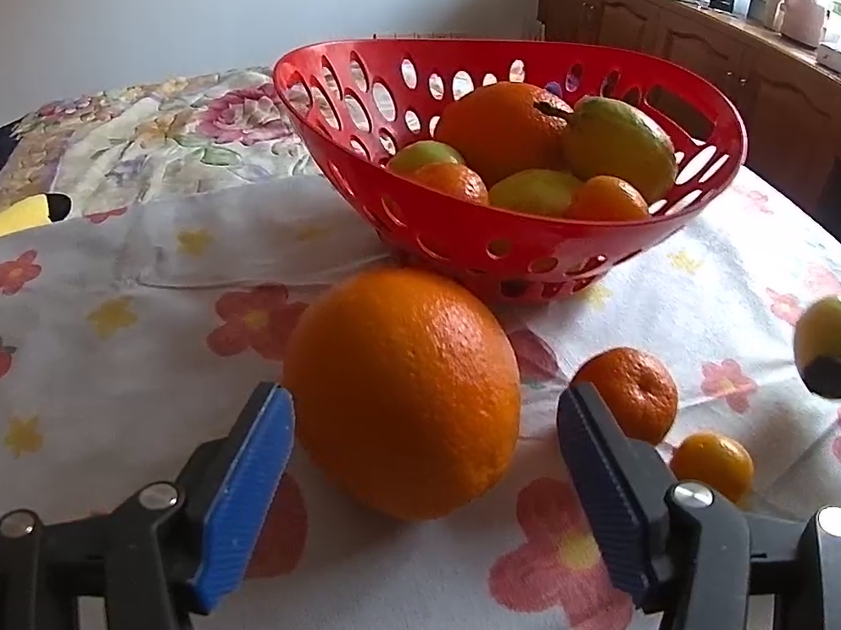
How wide is the bigger orange at (400, 375) where the fingers would close on it (cm)? No need to be exact.

Roughly 7 cm.

Which of the green fruit at (608, 138) and the bigger orange at (400, 375) is at the greater distance from the camera?

Looks like the green fruit.

What's the camera depth reading for the red perforated basket (cm)? No need to be exact.

31 cm or so.

